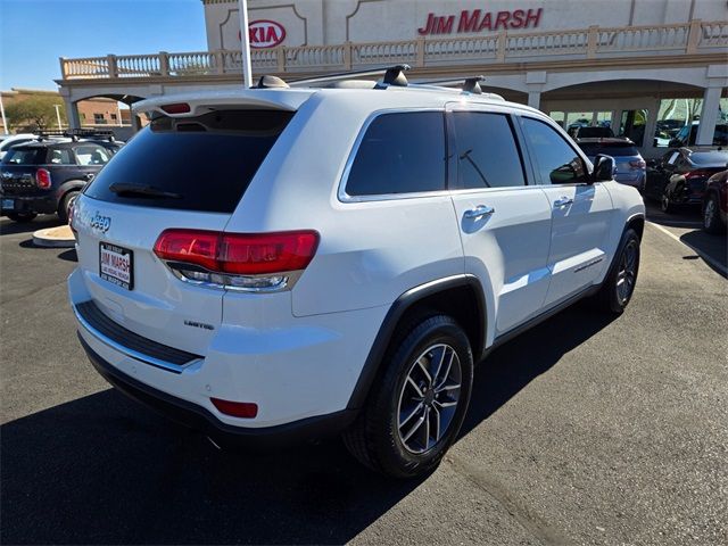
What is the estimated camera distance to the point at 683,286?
586cm

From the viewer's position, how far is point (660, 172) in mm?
12484

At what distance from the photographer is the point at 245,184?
78.2 inches

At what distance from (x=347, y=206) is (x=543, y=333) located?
308cm

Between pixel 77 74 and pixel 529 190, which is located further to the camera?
pixel 77 74

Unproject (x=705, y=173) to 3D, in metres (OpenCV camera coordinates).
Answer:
(6.99, -2.04, 10.38)

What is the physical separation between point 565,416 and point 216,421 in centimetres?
222

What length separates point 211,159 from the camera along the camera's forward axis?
2191 mm

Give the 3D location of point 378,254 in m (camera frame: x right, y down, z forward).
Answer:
(0.06, -0.08, 2.10)

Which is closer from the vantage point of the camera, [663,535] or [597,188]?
[663,535]

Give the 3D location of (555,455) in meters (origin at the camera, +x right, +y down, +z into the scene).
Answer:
(1.06, 1.01, 2.79)

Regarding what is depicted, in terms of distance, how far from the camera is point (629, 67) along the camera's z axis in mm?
17172

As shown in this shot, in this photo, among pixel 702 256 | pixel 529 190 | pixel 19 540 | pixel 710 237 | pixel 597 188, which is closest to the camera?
pixel 19 540

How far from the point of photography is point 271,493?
2498mm

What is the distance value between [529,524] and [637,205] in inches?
137

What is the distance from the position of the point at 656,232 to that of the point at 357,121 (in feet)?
28.1

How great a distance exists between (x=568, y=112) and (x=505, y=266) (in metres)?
22.8

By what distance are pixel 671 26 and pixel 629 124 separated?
5.57 meters

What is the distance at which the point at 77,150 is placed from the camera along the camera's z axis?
397 inches

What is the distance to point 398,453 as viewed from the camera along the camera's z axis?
241 cm

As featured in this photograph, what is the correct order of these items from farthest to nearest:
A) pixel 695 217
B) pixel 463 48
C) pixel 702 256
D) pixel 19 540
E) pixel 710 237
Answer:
pixel 463 48
pixel 695 217
pixel 710 237
pixel 702 256
pixel 19 540

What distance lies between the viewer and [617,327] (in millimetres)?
4648
